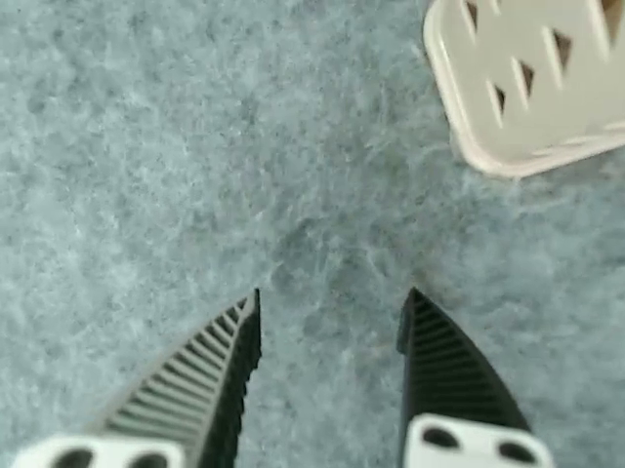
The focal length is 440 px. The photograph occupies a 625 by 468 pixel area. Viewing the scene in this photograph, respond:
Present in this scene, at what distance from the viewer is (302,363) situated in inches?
6.11

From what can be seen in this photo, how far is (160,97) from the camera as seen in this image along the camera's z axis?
0.157 metres

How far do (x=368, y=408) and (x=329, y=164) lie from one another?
8.6 centimetres

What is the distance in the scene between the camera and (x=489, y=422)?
7.9cm

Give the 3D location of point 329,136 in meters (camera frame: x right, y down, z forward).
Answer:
(0.007, -0.035, 0.153)

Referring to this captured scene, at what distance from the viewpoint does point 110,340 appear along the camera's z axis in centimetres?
16.1

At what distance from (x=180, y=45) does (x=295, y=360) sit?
0.119 meters

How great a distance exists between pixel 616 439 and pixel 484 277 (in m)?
0.072

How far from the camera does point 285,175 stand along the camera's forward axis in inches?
6.11

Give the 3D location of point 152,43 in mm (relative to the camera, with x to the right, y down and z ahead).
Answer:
(-56, -69, 157)

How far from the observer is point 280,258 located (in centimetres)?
15.6

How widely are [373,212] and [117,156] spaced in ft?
0.310

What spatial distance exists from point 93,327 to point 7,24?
116 millimetres

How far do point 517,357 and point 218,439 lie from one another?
0.111 meters

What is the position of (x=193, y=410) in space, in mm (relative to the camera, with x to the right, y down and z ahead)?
(-22, 33, 84)

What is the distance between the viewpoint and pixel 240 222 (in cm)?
15.8

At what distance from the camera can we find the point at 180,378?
0.303ft

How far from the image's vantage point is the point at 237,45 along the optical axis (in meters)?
0.155
